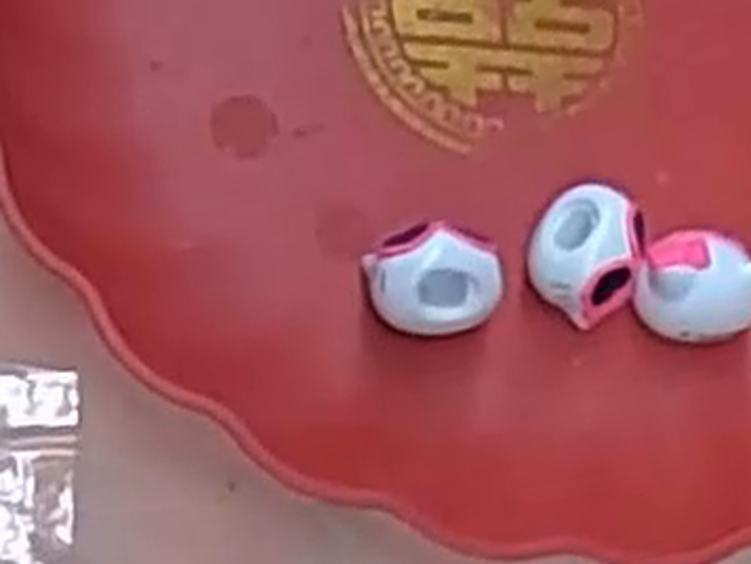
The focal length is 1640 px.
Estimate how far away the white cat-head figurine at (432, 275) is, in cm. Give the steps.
Endpoints: (362, 282), (503, 282)
Actual size ≈ 2.8 cm
Size in pixels = 503 - 362 = 141 px
Depth = focal length · actual size / size in pixels = 1640 · 2.8 / 141 = 32.6 cm
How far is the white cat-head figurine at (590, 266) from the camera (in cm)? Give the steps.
Endpoints: (584, 183), (584, 332)
Actual size ≈ 3.0 cm
Size in pixels = 332 - 183 = 149 px
Depth = focal length · actual size / size in pixels = 1640 · 3.0 / 149 = 33.0 cm
